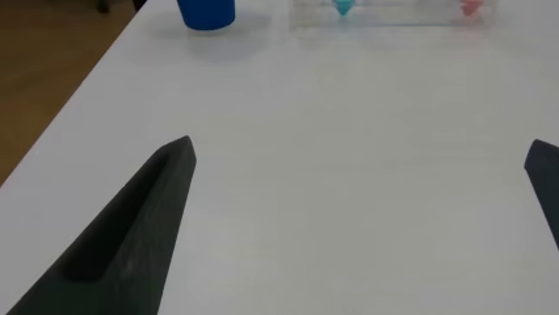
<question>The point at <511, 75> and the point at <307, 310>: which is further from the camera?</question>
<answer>The point at <511, 75>.</answer>
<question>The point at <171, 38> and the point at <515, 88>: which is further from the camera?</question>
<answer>The point at <171, 38>.</answer>
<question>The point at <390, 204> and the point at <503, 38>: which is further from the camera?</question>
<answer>The point at <503, 38>.</answer>
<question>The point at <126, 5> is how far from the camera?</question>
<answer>2.444 metres.</answer>
